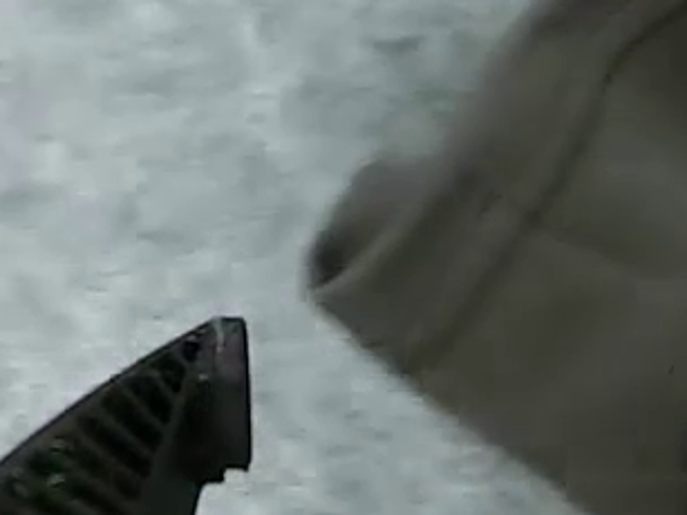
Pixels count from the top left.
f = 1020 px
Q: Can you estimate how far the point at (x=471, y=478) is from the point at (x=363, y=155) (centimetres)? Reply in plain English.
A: Estimated: 6 centimetres.
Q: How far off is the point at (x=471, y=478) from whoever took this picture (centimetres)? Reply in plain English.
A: 20 centimetres, roughly.
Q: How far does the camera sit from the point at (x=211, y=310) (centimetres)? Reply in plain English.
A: Roughly 19 centimetres from the viewpoint.
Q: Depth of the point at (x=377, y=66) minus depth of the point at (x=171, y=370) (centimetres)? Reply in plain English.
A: About 6 centimetres further away.
